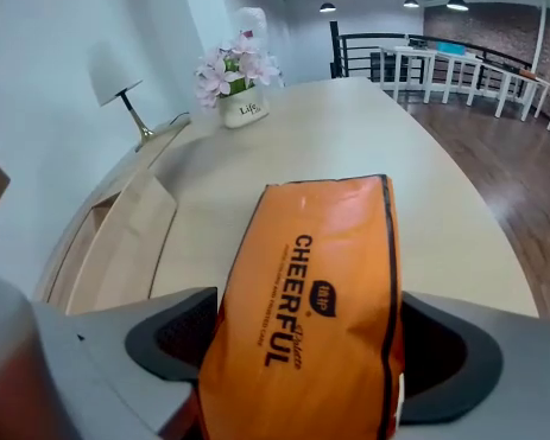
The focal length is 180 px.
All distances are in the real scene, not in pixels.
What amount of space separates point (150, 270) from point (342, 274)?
215mm

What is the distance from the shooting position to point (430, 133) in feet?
4.084

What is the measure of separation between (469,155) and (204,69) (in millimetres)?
1941

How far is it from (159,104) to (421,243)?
1.224 metres

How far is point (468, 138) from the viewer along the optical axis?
3.447 ft

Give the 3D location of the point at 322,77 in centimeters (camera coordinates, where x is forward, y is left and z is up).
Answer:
(373.9, -111.0, 371.2)

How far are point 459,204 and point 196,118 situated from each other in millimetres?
781

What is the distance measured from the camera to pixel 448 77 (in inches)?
50.79

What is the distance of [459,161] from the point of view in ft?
3.115

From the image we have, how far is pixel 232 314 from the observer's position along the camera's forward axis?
0.101 metres

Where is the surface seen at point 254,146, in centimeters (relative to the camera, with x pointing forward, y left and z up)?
(31.8, 4.0, 13.5)

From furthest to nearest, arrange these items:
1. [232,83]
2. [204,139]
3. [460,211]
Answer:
[204,139] → [232,83] → [460,211]

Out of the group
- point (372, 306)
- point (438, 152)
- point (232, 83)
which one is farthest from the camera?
point (232, 83)

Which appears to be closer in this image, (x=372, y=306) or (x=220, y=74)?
(x=372, y=306)

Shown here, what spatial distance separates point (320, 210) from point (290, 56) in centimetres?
516.1

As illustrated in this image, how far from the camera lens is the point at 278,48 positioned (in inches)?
122.78

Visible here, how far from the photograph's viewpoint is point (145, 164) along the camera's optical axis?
219mm

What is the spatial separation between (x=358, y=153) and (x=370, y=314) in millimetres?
214

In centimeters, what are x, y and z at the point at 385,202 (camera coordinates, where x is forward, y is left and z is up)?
(9.7, -6.8, 1.0)

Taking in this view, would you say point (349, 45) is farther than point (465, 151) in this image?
Yes

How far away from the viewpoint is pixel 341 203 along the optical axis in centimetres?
10.5

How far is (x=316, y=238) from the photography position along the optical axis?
3.96 inches

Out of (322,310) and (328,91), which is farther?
(328,91)
